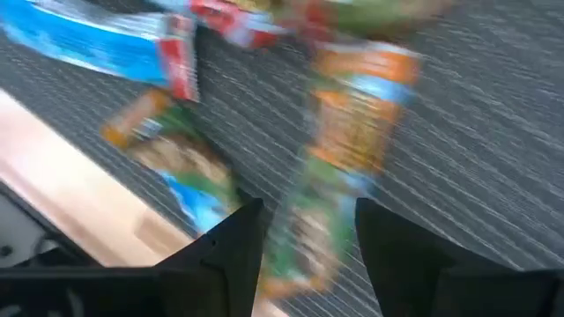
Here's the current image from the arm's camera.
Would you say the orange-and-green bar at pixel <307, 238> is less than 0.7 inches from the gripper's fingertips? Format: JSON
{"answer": false}
